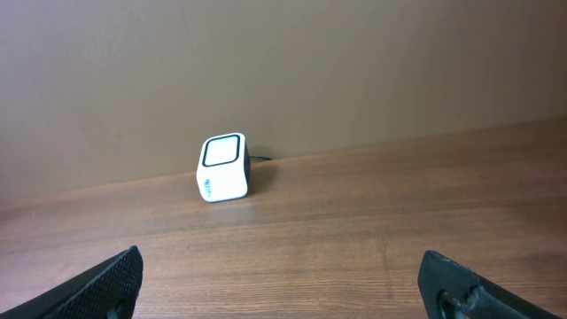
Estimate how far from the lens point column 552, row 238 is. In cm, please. 30.8 cm.
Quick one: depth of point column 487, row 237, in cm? 32.7 cm.
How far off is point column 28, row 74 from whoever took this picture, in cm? 62.1 cm.
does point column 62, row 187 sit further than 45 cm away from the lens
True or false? True.
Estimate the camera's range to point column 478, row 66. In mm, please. 523 mm.
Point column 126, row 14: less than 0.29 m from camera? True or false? False.
